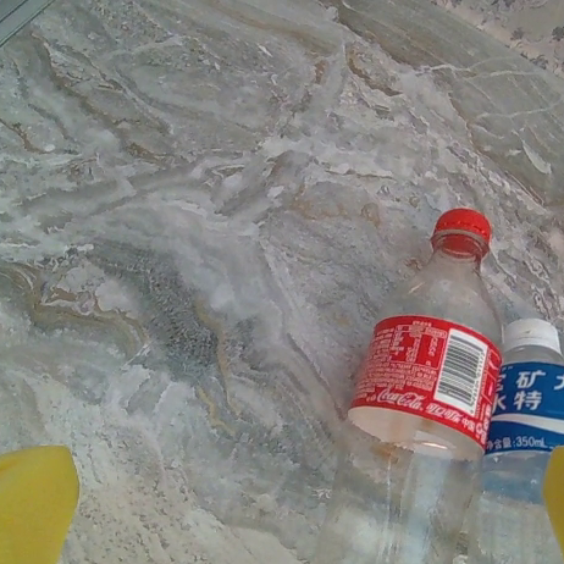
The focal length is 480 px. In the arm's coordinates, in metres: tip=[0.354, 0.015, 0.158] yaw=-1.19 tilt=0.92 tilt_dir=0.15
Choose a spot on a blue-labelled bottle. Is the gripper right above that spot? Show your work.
Blue-labelled bottle: at (541, 409)
Spot straight below the gripper: (220, 497)
Offset right in the image: about 0.133 m
Offset up in the image: about 0.037 m
Image right, in the arm's axes = (cos(yaw), sin(yaw)) = (cos(-1.19), sin(-1.19)) = (0.372, -0.928)
Image up, in the arm's axes = (-sin(yaw), cos(yaw)) = (0.928, 0.372)
Move = offset right * image right + offset up * image up = 0.133 * (0.372, -0.928) + 0.037 * (0.928, 0.372) = (0.084, -0.110) m
Goal = tip + move = (0.354, 0.015) + (0.084, -0.110) = (0.438, -0.095) m
Length of the move = sqrt(0.084^2 + (-0.110)^2) = 0.138 m
Lined up (within 0.02 m)? 0.138 >= 0.02, so no
